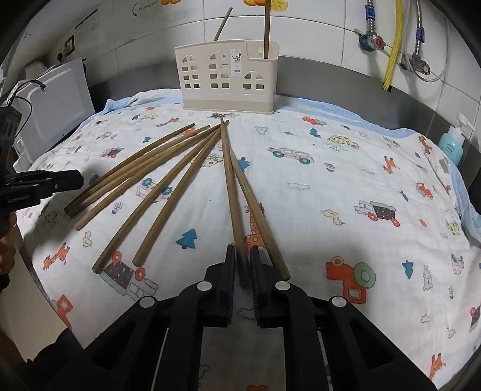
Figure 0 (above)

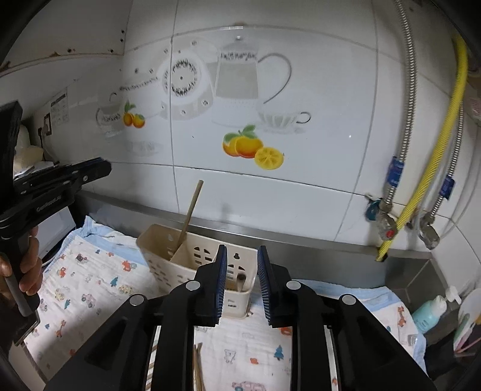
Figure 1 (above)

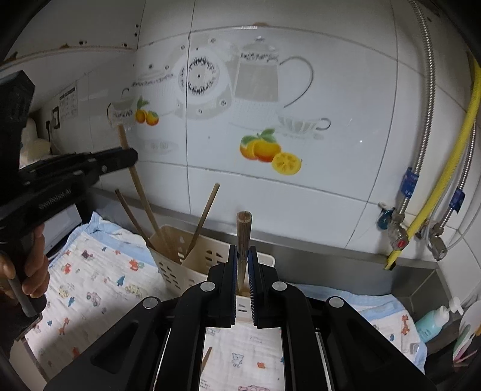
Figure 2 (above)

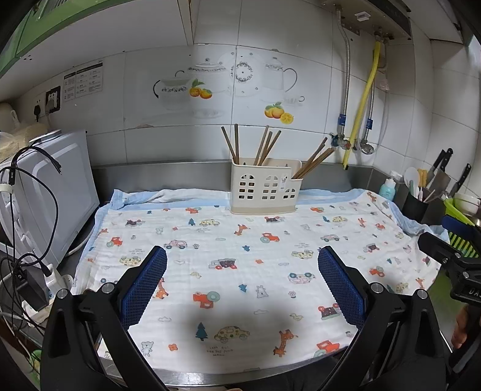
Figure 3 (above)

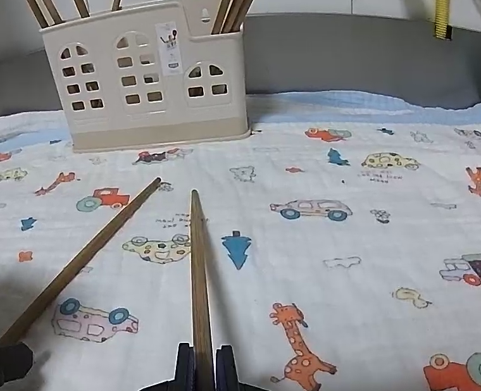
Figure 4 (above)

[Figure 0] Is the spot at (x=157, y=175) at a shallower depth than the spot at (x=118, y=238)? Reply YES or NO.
NO
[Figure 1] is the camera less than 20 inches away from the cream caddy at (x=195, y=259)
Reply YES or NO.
YES
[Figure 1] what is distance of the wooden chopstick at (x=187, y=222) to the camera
The camera is 11.2 inches from the wooden chopstick at (x=187, y=222).
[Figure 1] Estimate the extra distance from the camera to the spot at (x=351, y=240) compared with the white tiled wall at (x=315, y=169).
Estimated 1.9 inches.
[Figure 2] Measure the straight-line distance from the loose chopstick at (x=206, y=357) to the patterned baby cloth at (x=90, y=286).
~12.4 inches
